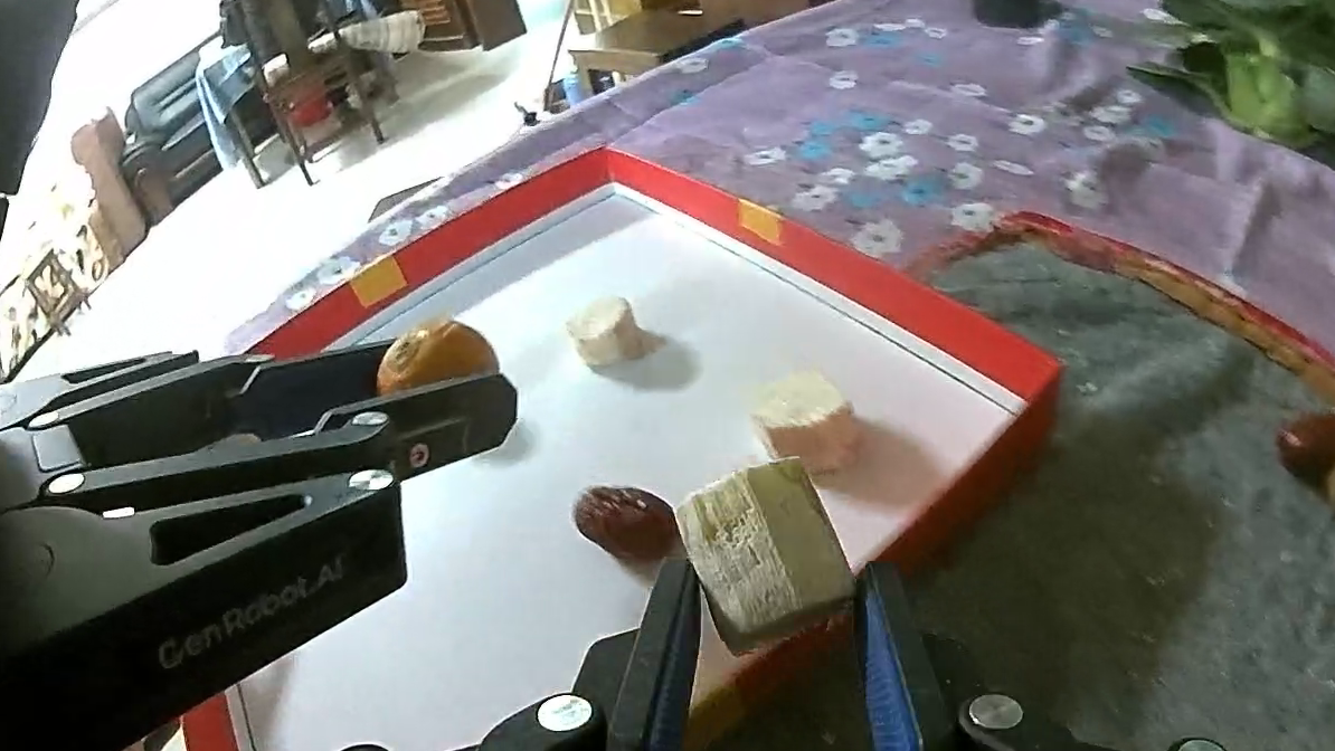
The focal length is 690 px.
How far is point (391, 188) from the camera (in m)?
2.144
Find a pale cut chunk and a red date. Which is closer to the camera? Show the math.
Pale cut chunk: at (758, 564), depth ≈ 11.0 cm
Red date: at (624, 522), depth ≈ 17.6 cm
Compare the depths: 11.0 < 17.6
Closer: pale cut chunk
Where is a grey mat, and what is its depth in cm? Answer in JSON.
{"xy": [1148, 507], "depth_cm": 18.0}
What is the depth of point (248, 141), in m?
2.537
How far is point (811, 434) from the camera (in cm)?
18.8
